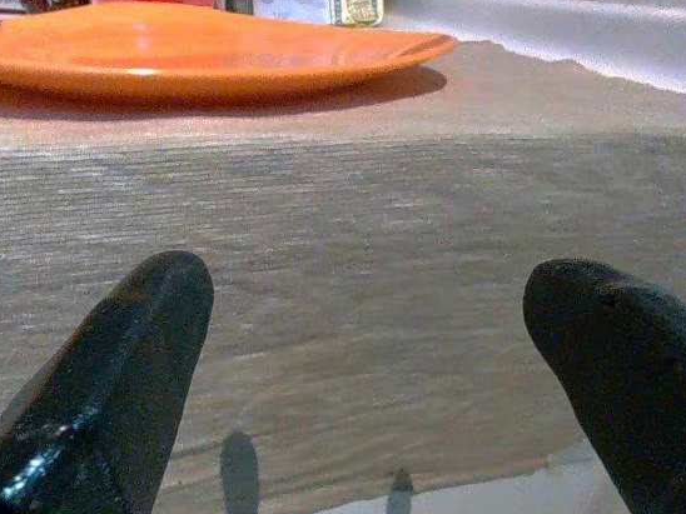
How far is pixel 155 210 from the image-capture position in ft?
0.483

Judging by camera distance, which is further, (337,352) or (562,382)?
(337,352)

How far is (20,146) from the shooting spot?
0.428 feet

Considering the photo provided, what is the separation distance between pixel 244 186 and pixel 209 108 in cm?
3.4

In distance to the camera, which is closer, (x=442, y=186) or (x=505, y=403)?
(x=442, y=186)

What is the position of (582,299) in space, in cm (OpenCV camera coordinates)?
(4.0, 0.7, 8.6)

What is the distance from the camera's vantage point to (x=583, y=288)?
8.6 cm

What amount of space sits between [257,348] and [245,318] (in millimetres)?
16

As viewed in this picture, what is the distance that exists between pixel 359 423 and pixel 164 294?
173 mm

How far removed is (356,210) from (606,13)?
9.68 inches

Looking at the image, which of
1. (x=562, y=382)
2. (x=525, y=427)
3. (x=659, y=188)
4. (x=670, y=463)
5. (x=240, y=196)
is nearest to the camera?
(x=670, y=463)

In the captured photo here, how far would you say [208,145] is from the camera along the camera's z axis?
0.474ft

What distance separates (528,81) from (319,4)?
28.2cm

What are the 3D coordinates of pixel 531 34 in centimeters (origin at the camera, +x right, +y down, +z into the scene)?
(13.4, -15.9, 36.0)

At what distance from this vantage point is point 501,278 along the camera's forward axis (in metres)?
0.201

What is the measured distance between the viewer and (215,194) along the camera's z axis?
0.493 ft

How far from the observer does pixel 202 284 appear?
0.097m

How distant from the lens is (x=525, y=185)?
18.0 centimetres

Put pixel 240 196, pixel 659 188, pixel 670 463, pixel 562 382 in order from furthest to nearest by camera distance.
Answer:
pixel 659 188
pixel 240 196
pixel 562 382
pixel 670 463

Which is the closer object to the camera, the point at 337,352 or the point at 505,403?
the point at 337,352

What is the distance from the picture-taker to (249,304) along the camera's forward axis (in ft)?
0.577

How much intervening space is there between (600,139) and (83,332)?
17.8cm

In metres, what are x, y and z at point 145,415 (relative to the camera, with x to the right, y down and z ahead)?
(-0.027, 0.022, 0.070)
